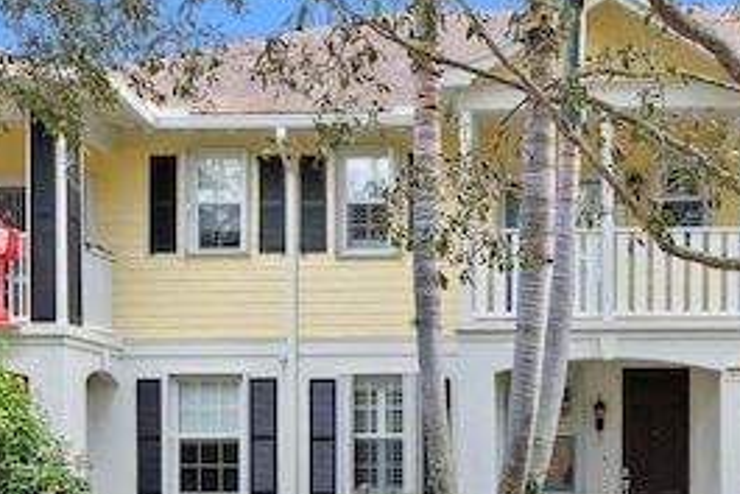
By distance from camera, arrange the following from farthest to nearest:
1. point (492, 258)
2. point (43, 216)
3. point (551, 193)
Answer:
point (43, 216) > point (551, 193) > point (492, 258)

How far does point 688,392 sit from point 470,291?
377cm

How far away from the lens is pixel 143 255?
54.7ft

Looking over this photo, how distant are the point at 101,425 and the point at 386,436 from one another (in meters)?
3.80

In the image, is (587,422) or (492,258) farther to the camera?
(587,422)

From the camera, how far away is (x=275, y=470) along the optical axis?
52.6 feet

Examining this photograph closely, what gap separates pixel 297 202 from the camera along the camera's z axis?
16.3m

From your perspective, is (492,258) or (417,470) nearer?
(492,258)

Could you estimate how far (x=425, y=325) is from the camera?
10.9 m

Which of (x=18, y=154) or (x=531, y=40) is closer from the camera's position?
(x=531, y=40)

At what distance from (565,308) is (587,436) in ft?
16.7

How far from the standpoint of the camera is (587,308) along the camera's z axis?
14.0 m

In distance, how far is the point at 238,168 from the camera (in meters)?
16.5

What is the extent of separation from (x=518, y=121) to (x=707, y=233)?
267 cm

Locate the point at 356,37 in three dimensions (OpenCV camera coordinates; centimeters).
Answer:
(-7, -126, 736)

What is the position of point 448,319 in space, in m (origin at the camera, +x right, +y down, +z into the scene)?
(1.03, 0.94, 15.64)

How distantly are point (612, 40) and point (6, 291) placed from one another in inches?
316

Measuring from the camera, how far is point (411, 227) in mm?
10589

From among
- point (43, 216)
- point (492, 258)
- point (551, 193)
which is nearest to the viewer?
point (492, 258)

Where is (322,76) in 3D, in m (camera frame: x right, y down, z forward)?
(-0.30, -1.13, 8.17)

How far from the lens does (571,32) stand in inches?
379

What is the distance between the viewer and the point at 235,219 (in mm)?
16585

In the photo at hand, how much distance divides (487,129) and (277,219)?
10.2 feet
